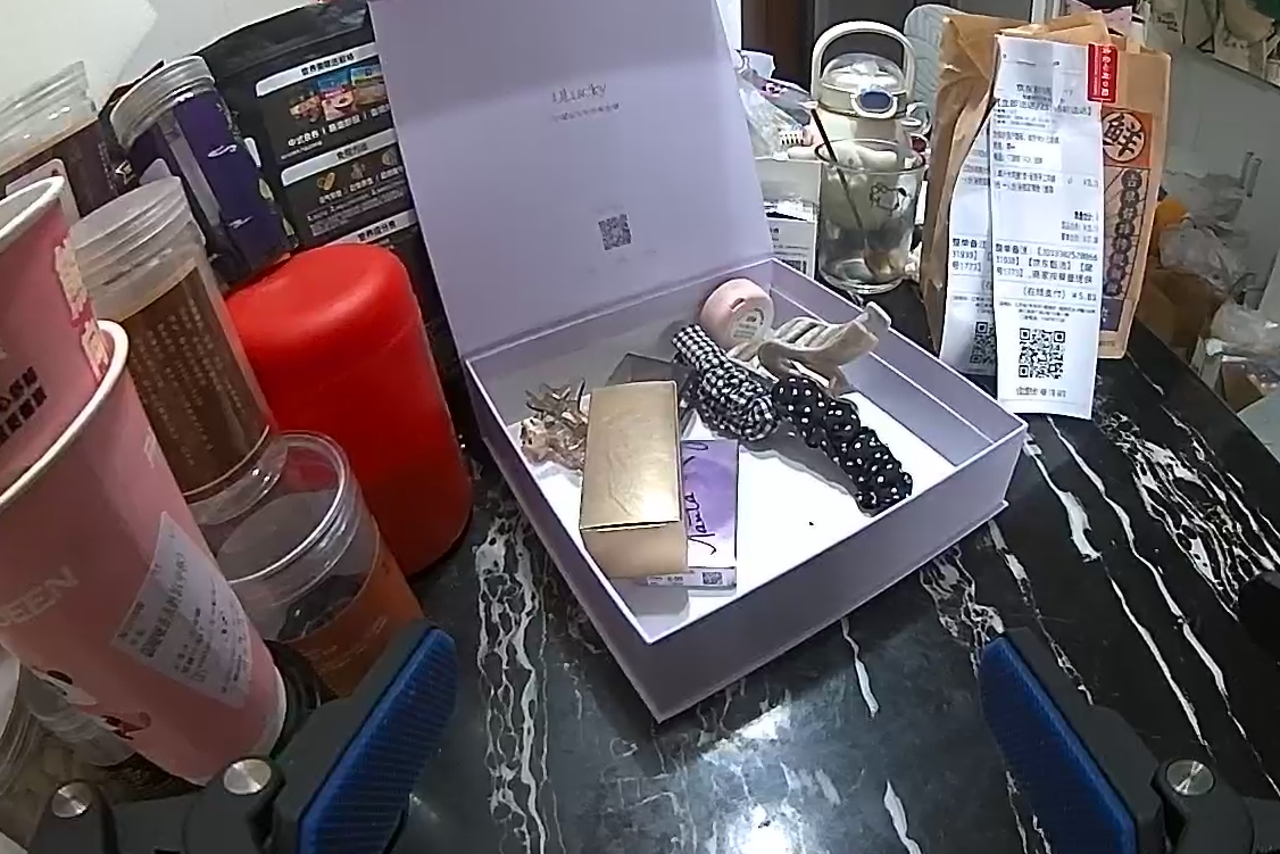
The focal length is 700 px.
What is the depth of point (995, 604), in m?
0.320
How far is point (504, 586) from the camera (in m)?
0.336
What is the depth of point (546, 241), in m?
0.392
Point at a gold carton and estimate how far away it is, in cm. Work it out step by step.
Location: (631, 480)
Endpoints: (582, 485), (681, 478)
Size in pixels = sqrt((681 - 582)^2 + (485 - 478)^2) = 99 px
Physical size: about 4.5 cm
Depth = focal length * physical size / size in pixels = 700 * 4.5 / 99 = 31.8 cm
